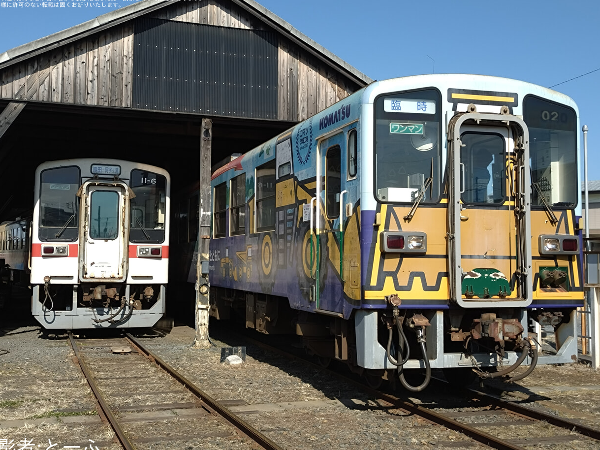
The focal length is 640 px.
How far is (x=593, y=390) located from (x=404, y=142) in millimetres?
4029

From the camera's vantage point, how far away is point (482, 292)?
245 inches

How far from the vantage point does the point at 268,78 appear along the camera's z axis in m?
12.6

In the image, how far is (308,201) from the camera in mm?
7647

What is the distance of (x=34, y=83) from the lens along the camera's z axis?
11.1m

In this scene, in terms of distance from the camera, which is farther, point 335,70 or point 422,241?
point 335,70

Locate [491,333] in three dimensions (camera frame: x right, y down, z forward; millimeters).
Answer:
(1799, 1017, 6057)

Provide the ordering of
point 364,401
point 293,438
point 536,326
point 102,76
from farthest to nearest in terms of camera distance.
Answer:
point 102,76 → point 536,326 → point 364,401 → point 293,438

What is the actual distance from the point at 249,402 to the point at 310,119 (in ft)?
11.1

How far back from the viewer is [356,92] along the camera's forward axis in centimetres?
647

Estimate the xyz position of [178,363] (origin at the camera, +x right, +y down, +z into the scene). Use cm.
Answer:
(-185, 210, 979)

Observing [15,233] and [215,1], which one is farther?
[15,233]

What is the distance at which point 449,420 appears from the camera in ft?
19.3

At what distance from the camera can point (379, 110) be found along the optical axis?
628 centimetres

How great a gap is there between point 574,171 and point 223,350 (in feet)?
18.7

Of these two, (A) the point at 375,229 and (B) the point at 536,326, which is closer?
(A) the point at 375,229

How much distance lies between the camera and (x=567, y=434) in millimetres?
5697

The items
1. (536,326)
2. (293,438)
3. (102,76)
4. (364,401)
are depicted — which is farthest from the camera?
(102,76)

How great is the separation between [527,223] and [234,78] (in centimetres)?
756

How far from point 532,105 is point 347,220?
7.33 ft

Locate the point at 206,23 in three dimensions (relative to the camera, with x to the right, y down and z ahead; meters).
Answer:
(-1.77, -3.83, 12.19)

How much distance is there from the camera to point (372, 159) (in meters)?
6.22

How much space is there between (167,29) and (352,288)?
776 cm
